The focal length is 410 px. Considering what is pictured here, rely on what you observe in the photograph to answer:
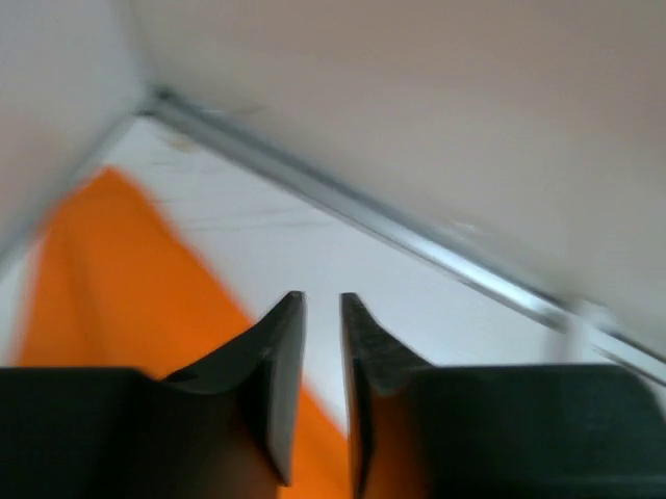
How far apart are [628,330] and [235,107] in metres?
0.498

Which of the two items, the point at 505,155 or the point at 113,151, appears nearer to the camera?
the point at 505,155

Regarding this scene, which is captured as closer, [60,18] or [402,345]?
[402,345]

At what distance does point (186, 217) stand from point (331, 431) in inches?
9.67

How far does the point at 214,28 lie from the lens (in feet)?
1.059

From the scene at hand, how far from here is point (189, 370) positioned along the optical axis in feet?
0.255

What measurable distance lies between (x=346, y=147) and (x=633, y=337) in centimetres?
40.0

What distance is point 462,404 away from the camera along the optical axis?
31 mm

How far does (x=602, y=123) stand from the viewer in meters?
0.261

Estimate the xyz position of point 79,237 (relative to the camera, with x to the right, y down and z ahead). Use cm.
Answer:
(-23.9, -1.7, 37.6)

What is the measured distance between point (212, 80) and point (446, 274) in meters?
0.307

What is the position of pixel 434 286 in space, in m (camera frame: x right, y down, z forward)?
(0.105, 0.033, 0.435)

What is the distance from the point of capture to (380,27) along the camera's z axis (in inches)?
10.44

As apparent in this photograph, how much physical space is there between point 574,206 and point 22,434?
0.380 metres

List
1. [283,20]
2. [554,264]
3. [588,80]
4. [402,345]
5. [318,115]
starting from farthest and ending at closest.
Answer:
[554,264], [318,115], [283,20], [588,80], [402,345]

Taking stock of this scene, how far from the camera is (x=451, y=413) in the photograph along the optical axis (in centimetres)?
3.1

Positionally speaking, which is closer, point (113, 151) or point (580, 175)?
point (580, 175)

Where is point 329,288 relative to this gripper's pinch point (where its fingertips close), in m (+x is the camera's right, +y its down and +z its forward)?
(-0.001, 0.017, 0.260)

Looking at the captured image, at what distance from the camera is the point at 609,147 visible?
0.898 feet

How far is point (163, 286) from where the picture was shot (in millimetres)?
376

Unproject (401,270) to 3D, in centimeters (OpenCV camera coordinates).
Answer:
(6.9, 1.6, 43.3)

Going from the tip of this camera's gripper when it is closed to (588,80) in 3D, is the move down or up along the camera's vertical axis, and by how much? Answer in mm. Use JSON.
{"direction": "up", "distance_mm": 121}

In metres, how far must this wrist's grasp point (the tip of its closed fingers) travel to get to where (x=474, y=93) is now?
0.209

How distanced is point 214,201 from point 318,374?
202mm

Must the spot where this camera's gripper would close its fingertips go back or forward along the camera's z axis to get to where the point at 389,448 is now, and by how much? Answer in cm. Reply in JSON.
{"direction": "back", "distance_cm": 11.2}

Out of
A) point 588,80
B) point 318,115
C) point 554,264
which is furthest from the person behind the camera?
point 554,264

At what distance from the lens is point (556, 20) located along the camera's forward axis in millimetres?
219
